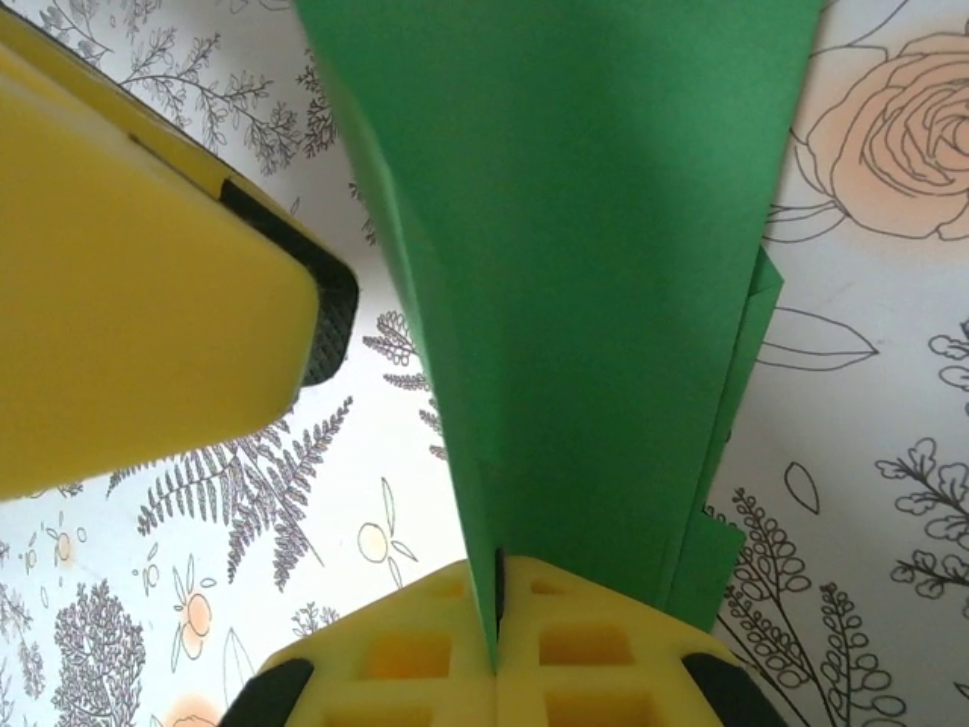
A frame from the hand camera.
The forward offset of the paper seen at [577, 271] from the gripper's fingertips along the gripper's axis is 2.5 cm.
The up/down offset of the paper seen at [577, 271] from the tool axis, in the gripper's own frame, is 4.4 cm up.
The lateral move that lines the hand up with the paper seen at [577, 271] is 1.4 cm to the right.
